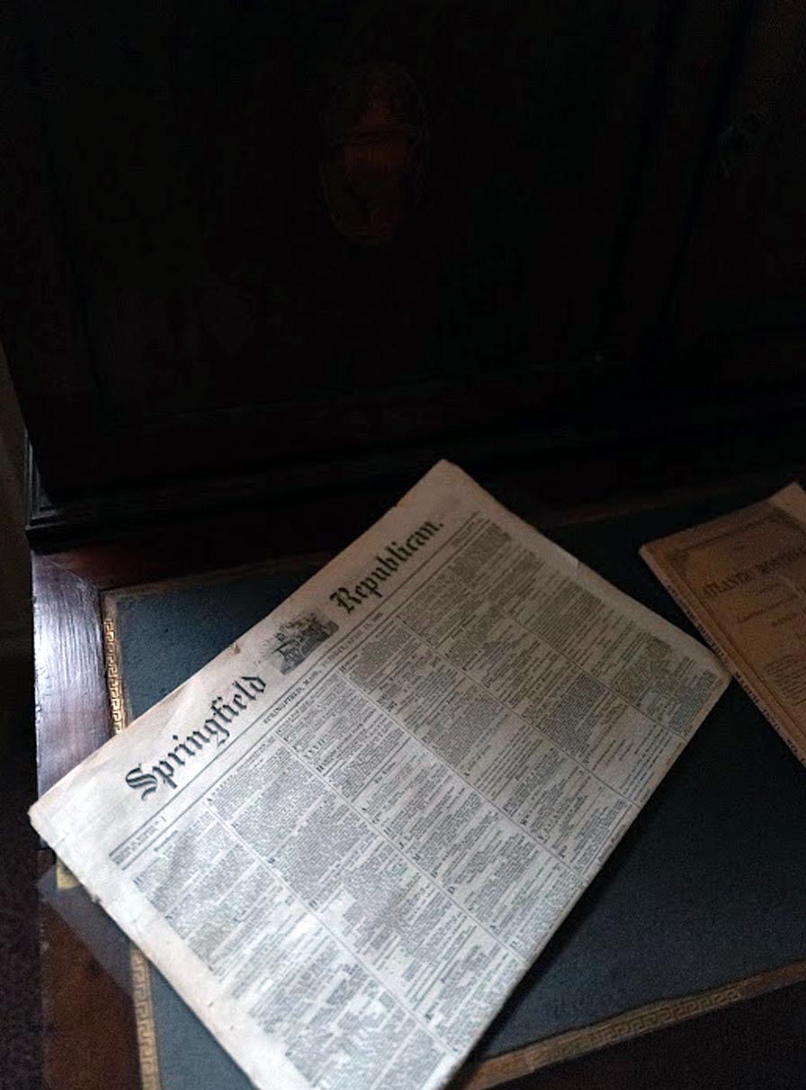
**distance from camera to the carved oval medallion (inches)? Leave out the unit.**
46.4

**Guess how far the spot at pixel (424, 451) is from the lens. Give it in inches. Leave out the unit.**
56.2

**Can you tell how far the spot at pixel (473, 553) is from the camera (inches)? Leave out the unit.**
53.5

